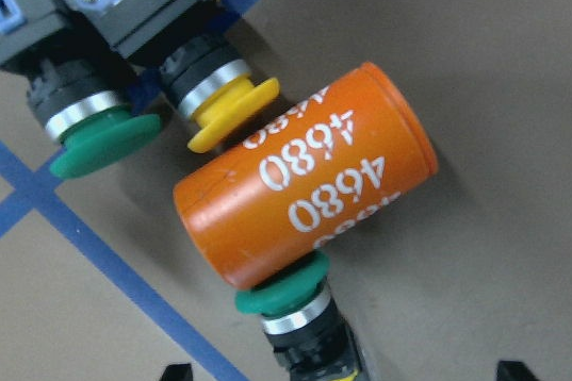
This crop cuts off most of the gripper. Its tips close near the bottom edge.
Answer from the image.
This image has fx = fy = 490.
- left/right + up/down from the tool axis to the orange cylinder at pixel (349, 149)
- The offset is 0.0in right and 2.8in up.
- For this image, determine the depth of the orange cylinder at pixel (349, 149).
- Roughly 6.0in.
